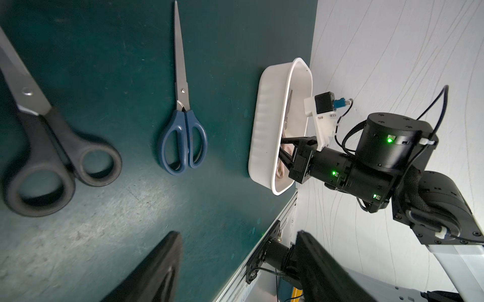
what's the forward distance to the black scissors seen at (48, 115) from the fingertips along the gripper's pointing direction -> 1.7 in
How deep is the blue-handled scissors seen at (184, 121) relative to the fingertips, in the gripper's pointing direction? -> 4.7 in
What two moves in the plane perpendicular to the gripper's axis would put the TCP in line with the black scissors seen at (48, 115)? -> 4.8 in to the left, then 2.2 in up
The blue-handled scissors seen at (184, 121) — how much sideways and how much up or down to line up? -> 2.4 in to the left, then 1.0 in up
